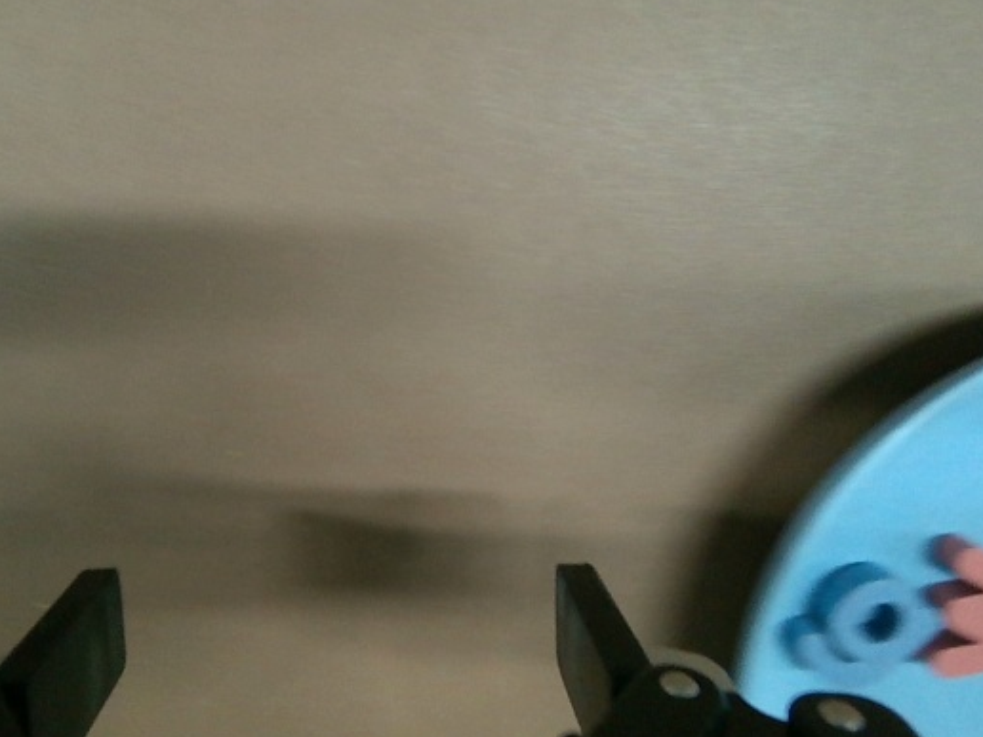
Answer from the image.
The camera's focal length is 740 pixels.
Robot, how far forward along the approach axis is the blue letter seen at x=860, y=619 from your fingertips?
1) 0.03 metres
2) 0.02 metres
2
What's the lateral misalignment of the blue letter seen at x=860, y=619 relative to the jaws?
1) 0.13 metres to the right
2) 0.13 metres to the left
1
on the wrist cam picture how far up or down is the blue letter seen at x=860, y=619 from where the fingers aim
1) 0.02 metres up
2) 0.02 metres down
2
